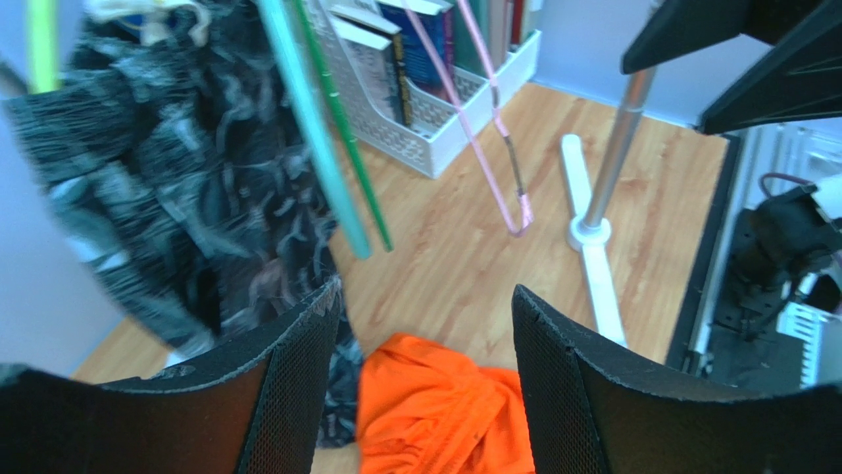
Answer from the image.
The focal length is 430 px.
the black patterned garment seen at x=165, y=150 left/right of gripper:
Left
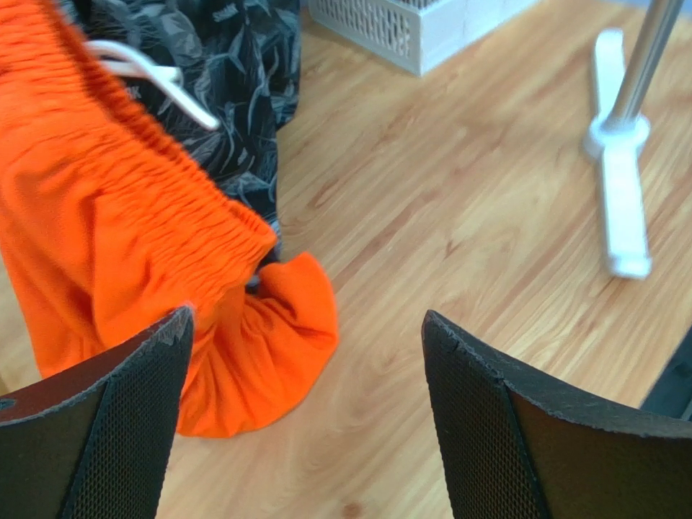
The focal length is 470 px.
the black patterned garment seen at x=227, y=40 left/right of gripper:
Left
